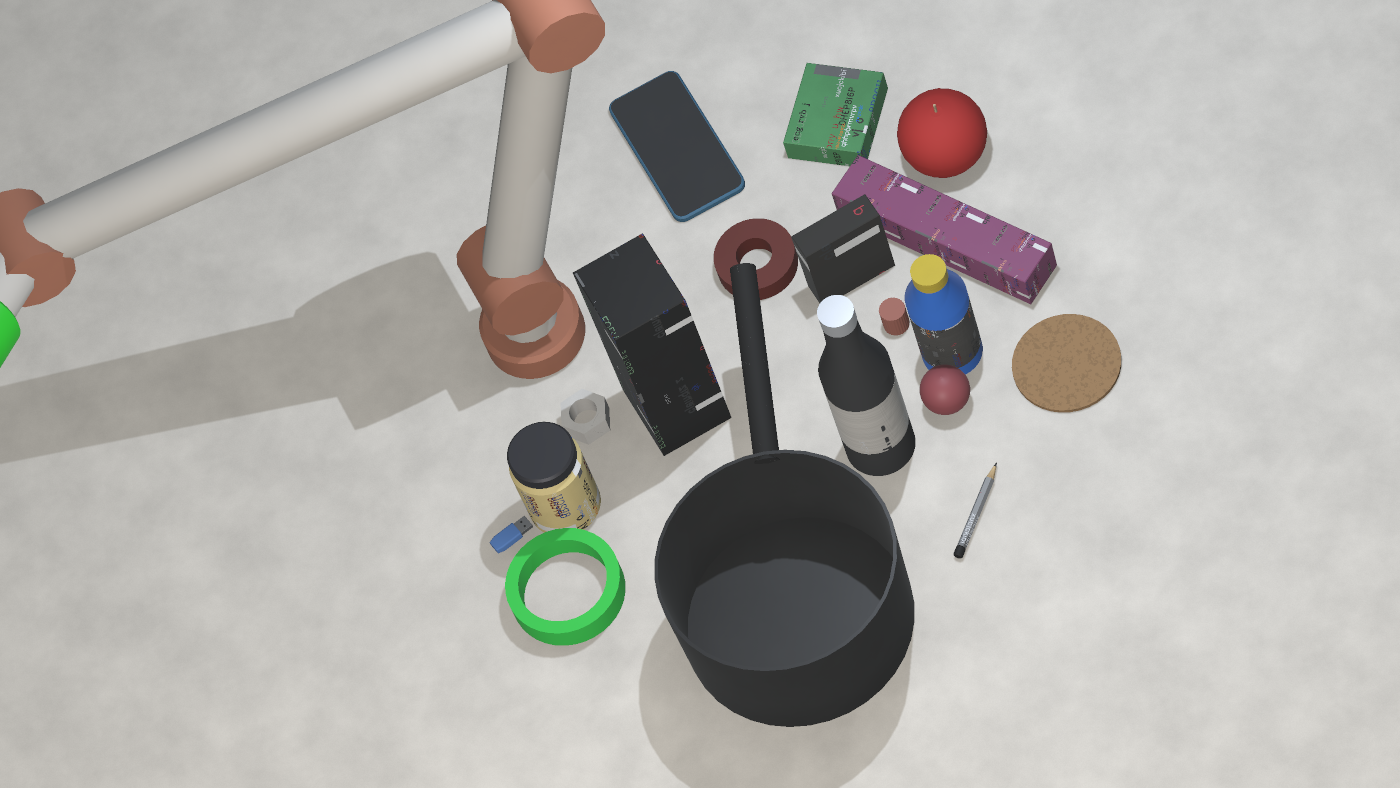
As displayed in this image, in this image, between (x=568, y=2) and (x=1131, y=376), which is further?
(x=1131, y=376)

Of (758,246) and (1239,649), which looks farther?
(758,246)

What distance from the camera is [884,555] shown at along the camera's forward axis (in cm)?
395.7

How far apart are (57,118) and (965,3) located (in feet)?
2.746

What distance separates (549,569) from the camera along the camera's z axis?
158.13 inches

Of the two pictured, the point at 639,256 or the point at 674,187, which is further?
the point at 674,187

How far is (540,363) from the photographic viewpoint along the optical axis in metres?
4.083

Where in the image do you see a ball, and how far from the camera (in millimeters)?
[944,389], 3980 millimeters

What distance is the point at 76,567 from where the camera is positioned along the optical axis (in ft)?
13.472

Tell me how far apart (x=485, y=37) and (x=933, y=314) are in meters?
0.458

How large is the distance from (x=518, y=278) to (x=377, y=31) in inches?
16.44

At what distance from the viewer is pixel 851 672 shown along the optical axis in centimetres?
384.4

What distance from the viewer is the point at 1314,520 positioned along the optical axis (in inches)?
153.61

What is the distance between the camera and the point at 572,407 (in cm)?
406.8

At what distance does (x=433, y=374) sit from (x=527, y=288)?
6.87 inches

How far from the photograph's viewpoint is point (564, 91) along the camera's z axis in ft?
12.558

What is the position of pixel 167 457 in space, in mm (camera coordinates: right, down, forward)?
(-464, 55, 4142)

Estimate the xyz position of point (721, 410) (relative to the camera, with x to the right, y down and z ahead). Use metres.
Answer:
(0.018, 0.014, 4.035)
